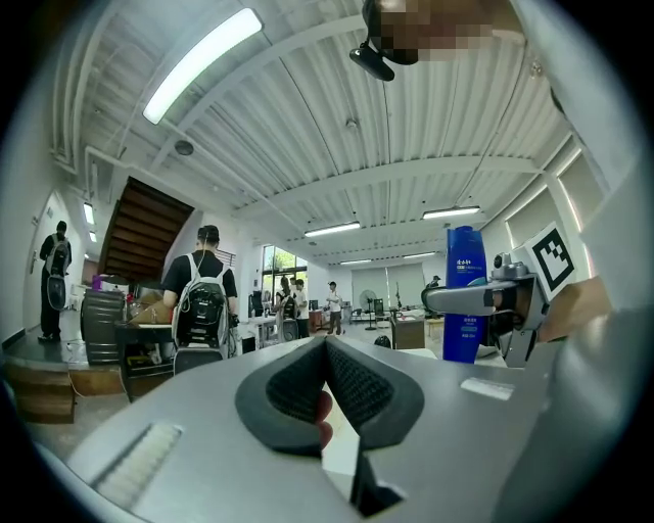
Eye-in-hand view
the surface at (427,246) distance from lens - 164.0 inches
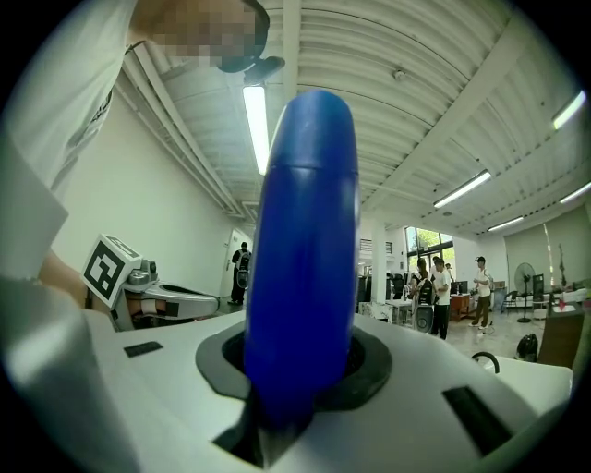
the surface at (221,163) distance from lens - 81.8 inches
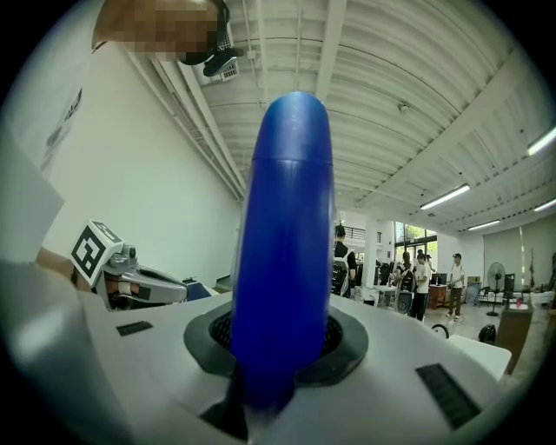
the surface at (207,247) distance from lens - 97.0 inches
